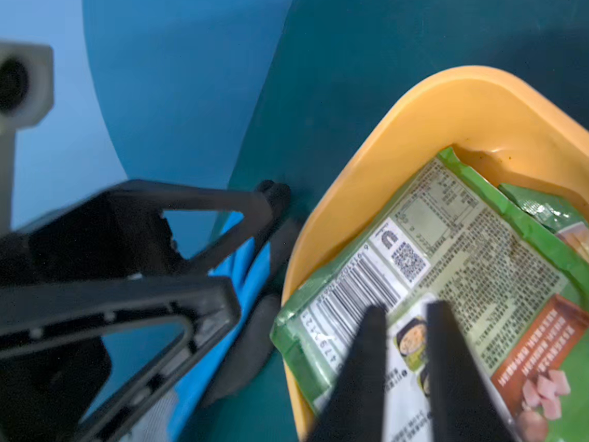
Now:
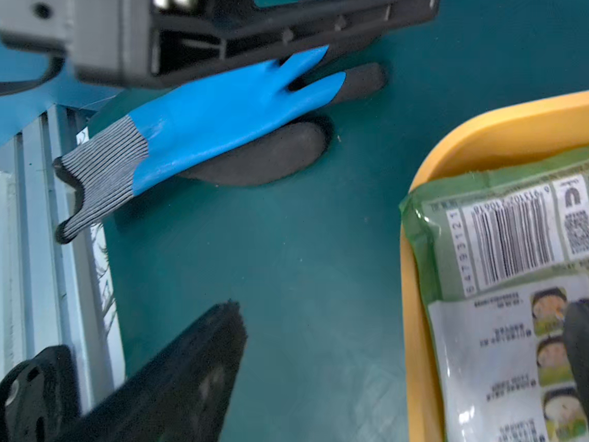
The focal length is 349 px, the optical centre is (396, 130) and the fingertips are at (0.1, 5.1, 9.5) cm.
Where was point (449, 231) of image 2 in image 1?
[306, 330]
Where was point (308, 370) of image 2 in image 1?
out of view
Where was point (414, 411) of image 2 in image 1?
out of view
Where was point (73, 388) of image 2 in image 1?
out of view
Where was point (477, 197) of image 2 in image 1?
[321, 288]
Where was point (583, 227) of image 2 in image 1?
[410, 255]
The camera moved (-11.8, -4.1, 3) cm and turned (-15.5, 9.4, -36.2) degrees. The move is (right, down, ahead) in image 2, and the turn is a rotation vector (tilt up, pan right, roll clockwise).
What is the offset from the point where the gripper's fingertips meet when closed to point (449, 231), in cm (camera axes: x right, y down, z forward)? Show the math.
Same point in image 1: (306, 330)
Lens distortion: small
Corrected for the turn = (306, 330) rotated by (15.5, -9.4, 36.2) degrees = (181, 130)
Shift in x = 181 - 449 = -268 px
Pixels from centre = 181 - 396 = -215 px
Depth = (focal length * move right - pixels from centre * move ahead) / shift = (349 * (-11.8) - (-215) * 3) / (-268) = (-4118.2 - (-645)) / (-268) = -3473.2 / (-268) = 13.0 cm
Right of the camera ≈ 2.0 cm
Down from the camera ≈ 3.5 cm
From the fingertips = (right, down, depth) - fingertips = (2.0, 3.5, 13.0) - (0.1, 5.1, 9.5) = (1.9, -1.6, 3.5) cm
Between the fingers? no
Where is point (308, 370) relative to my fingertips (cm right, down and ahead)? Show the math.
Same point in image 1: out of view, so can't triangulate
Depth by eye ≈ 19.1 cm
Right of the camera ≈ -4.8 cm
Down from the camera ≈ 12.3 cm
From the fingertips = (right, down, depth) - fingertips = (-4.8, 12.3, 19.1) - (0.1, 5.1, 9.5) = (-4.9, 7.2, 9.6) cm
Between the fingers? no
